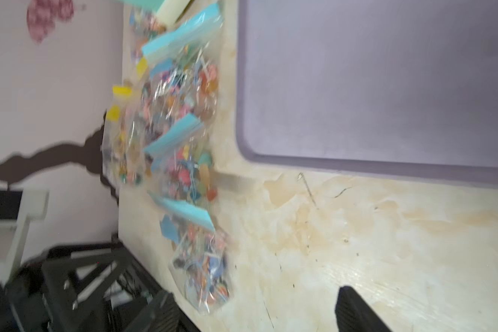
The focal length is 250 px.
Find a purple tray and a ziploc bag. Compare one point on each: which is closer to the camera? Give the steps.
Purple tray: pixel (435, 61), depth ≈ 16.2 cm
Ziploc bag: pixel (197, 266), depth ≈ 34.1 cm
Compare the depths: 16.2 < 34.1
Closer to the camera: purple tray
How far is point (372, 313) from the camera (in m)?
0.08
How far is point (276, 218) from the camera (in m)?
0.27
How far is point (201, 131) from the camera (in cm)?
34.8
